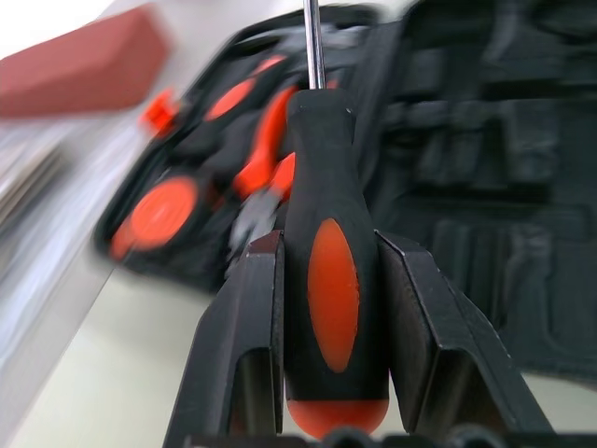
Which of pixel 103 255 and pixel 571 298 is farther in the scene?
pixel 103 255

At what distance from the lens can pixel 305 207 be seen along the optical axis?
0.087m

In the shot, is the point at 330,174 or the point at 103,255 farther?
the point at 103,255

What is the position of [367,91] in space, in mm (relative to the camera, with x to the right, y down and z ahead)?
(41, -81, 222)

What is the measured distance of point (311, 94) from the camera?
0.346ft

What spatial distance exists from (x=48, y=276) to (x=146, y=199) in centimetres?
10.6

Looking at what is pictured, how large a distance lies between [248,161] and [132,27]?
262mm

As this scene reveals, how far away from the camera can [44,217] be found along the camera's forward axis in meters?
0.304

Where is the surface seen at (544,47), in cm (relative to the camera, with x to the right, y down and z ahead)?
(14.0, -10.2, 20.7)

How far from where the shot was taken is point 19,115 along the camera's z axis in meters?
0.387

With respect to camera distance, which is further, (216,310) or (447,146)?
(447,146)

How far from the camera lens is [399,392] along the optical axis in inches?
2.66

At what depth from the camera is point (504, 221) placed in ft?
0.531

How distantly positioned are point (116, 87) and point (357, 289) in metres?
0.366

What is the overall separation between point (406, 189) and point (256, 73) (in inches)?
6.14

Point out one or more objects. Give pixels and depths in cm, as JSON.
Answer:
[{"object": "orange-and-black screwdrivers", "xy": [328, 272], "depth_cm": 7.6}]

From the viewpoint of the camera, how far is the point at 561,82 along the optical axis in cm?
19.3

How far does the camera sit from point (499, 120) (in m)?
0.185
